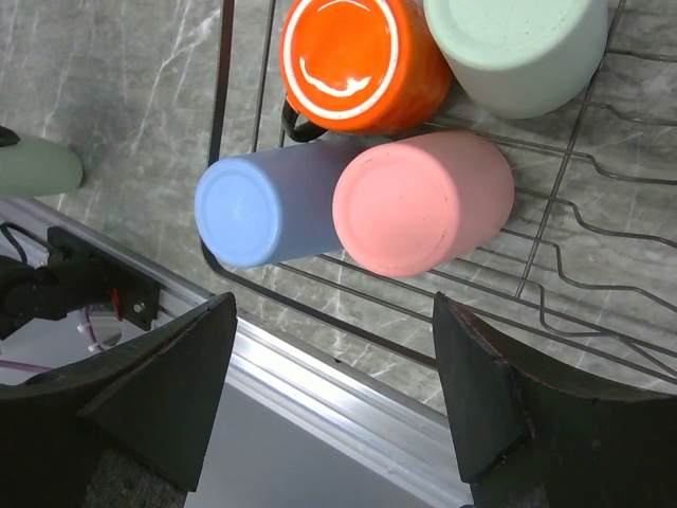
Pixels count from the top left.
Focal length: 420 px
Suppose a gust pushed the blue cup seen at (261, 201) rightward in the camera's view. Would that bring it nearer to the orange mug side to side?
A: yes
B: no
A: yes
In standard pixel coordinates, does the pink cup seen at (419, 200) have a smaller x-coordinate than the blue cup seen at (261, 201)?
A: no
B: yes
A: no
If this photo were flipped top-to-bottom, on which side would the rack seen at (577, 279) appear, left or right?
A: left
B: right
B: right
